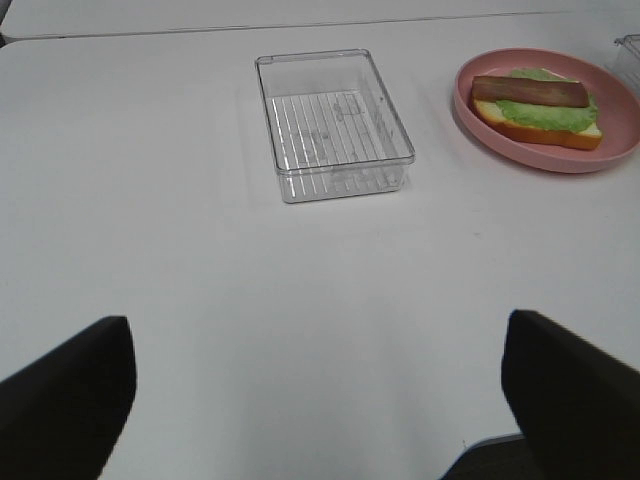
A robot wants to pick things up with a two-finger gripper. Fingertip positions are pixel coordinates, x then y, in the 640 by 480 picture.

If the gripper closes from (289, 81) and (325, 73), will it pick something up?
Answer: No

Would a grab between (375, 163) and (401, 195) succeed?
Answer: Yes

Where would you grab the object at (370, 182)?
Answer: [[357, 113], [400, 107]]

